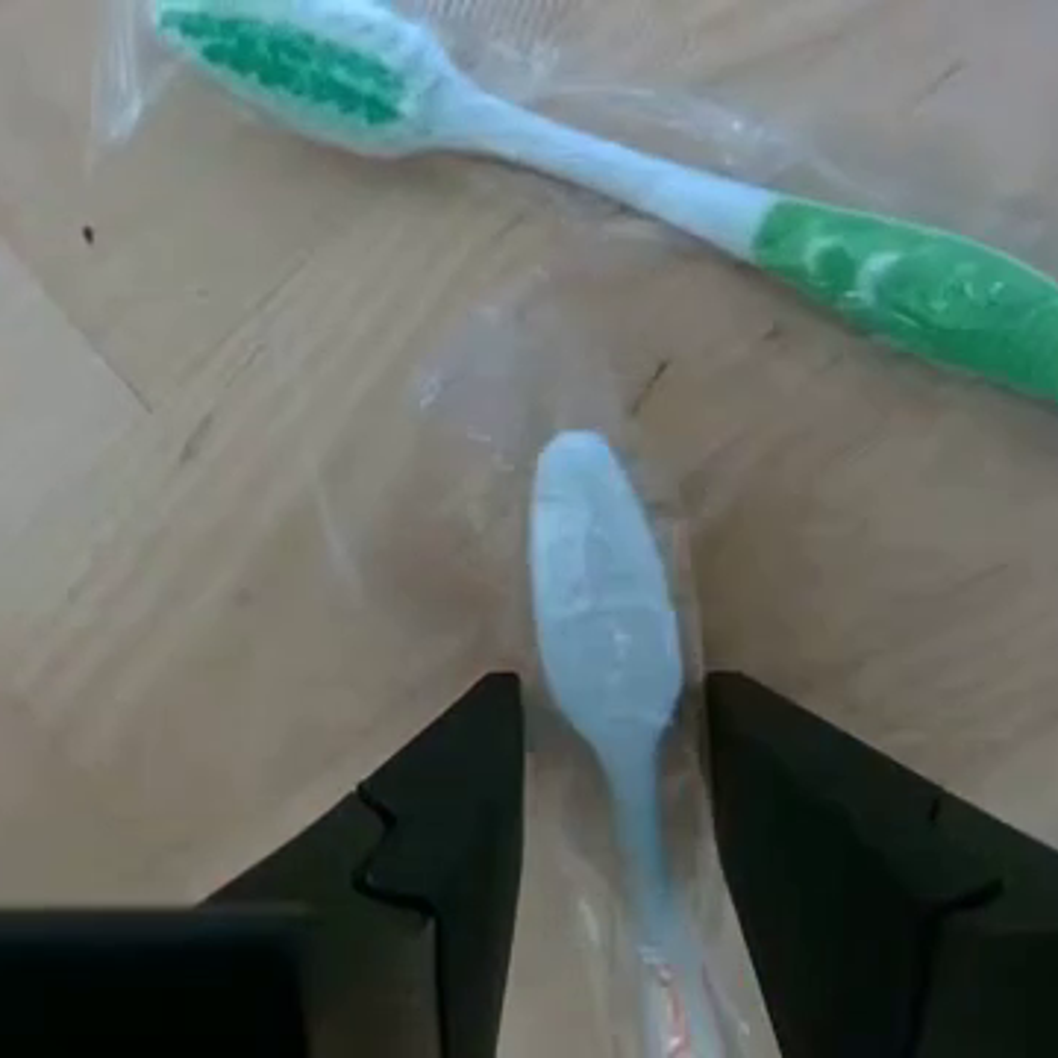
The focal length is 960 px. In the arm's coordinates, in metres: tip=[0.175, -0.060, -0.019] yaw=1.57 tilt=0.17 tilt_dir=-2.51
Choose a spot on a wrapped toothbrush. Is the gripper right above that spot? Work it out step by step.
Wrapped toothbrush: pixel (601, 636)
Where the gripper would land: (610, 704)
Offset right in the image ≈ -0.001 m
Offset up in the image ≈ 0.011 m
Image right, in the arm's axes = (cos(yaw), sin(yaw)) = (cos(1.57), sin(1.57)) = (0.001, 1.000)
Image up, in the arm's axes = (-sin(yaw), cos(yaw)) = (-1.000, 0.001)
Move = offset right × image right + offset up × image up = -0.001 × (0.001, 1.000) + 0.011 × (-1.000, 0.001) = (-0.011, -0.001) m
New position = tip + move = (0.175, -0.060) + (-0.011, -0.001) = (0.164, -0.061) m
Length of the move = √((-0.011)² + (-0.001)²) = 0.011 m
Lined up (within 0.02 m)? 0.011 < 0.02, so yes
